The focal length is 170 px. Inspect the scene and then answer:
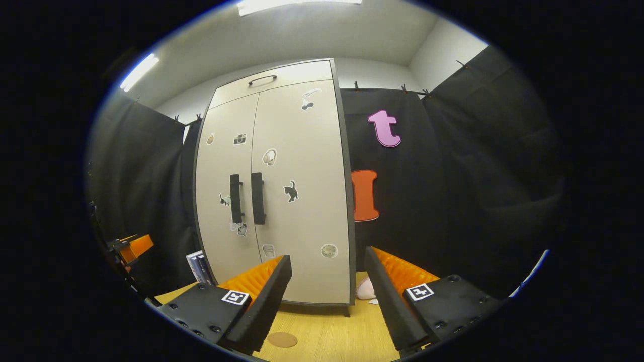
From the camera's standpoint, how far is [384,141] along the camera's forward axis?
35.02 inches

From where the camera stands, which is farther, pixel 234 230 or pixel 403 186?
pixel 403 186

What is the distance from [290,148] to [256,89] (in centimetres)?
32.5

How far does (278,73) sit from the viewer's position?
455 mm

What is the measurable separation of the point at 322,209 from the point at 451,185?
88.1 cm

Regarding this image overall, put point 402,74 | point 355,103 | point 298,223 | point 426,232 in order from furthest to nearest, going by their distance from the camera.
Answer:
point 402,74, point 355,103, point 426,232, point 298,223

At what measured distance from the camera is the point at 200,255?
1.601ft

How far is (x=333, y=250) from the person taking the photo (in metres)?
0.393

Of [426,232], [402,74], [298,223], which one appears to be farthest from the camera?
[402,74]

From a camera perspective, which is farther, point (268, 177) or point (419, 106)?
point (419, 106)

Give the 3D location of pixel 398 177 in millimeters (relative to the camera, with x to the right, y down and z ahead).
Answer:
(433, -49, 864)

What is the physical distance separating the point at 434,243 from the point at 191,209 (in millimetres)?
1759

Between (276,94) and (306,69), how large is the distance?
17.2 cm

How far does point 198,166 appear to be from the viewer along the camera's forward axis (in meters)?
0.453

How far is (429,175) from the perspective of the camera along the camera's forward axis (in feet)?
2.748

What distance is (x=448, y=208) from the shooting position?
793mm

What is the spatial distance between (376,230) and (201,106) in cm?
216.4

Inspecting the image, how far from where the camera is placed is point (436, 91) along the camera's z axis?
2.500ft

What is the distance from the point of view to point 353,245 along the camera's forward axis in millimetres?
395

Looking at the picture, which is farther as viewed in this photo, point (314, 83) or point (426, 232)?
point (426, 232)

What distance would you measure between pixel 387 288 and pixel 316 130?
0.425 m

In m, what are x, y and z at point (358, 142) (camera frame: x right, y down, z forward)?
(0.207, -0.280, 0.900)

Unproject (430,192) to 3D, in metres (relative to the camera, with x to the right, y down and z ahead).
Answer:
(0.650, 0.057, 0.827)
